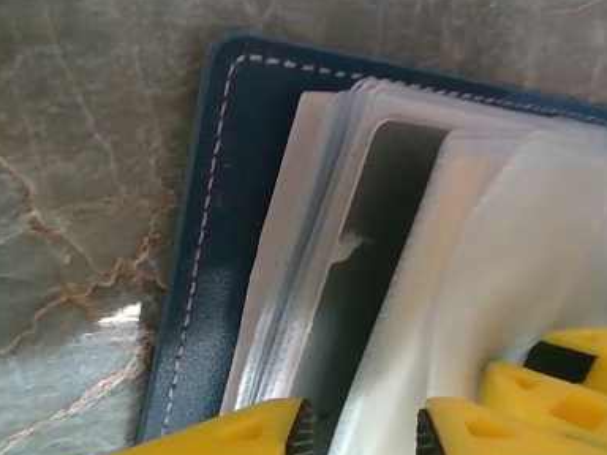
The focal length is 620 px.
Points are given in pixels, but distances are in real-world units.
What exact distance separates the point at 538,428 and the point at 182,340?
61 mm

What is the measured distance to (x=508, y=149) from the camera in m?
0.122

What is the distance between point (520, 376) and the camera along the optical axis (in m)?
0.133

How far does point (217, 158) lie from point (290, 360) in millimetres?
42

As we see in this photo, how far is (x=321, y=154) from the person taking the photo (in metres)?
0.103

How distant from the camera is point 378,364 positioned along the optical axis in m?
0.126

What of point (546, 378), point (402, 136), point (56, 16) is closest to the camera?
point (56, 16)

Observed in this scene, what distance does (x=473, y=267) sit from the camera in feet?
0.433

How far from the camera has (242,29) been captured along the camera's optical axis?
95 mm

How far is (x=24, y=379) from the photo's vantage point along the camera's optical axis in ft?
0.342

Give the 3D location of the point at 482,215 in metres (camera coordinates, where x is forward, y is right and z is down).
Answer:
(0.127, 0.037, -0.003)

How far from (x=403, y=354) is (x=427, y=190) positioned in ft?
0.120

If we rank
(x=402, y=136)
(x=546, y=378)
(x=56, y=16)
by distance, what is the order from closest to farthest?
(x=56, y=16) → (x=402, y=136) → (x=546, y=378)

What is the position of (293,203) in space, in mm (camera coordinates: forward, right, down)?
(105, -2, -4)

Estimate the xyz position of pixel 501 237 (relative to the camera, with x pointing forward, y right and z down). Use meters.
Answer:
(0.133, 0.043, 0.002)

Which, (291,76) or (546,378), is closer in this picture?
(291,76)

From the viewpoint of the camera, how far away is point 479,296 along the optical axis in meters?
0.137

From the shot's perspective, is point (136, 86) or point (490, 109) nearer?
point (136, 86)

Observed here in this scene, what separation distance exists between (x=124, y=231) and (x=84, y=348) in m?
0.021

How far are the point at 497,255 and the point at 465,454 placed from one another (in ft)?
0.232

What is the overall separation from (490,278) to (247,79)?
7.4 cm

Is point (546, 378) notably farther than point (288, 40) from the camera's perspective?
Yes

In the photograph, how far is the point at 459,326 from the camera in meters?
0.138
